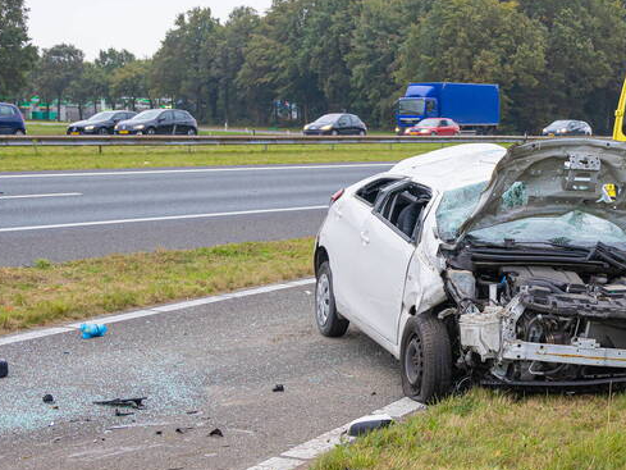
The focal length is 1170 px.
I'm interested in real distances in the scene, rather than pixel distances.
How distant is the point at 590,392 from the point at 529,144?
1566 mm

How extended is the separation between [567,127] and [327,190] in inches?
1447

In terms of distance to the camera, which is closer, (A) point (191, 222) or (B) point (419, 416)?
(B) point (419, 416)

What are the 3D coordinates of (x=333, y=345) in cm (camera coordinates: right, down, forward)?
(15, 82, 877)

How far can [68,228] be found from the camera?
614 inches

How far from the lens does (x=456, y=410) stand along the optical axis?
21.1 ft

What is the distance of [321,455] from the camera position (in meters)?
5.76

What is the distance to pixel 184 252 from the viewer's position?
43.9 ft

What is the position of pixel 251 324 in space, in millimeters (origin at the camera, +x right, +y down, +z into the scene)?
(-491, 724, 9542)

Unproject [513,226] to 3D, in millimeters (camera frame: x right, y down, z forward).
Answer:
(1237, -57, 7169)

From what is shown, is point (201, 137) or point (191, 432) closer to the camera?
point (191, 432)

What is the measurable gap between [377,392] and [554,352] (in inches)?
51.9

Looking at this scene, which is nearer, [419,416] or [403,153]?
[419,416]

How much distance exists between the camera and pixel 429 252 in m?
7.03

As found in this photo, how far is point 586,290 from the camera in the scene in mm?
6703

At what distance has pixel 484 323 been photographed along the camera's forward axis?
6514 mm

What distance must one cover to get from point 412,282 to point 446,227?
1.32 feet

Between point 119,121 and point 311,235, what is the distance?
3404 centimetres

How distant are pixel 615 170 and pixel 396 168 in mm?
1842

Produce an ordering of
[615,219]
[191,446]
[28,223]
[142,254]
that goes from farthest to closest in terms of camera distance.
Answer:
[28,223] → [142,254] → [615,219] → [191,446]

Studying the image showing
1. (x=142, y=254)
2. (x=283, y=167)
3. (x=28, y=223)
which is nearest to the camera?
(x=142, y=254)

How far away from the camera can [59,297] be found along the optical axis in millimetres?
10244

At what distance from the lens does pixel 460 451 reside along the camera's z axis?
5.64 m
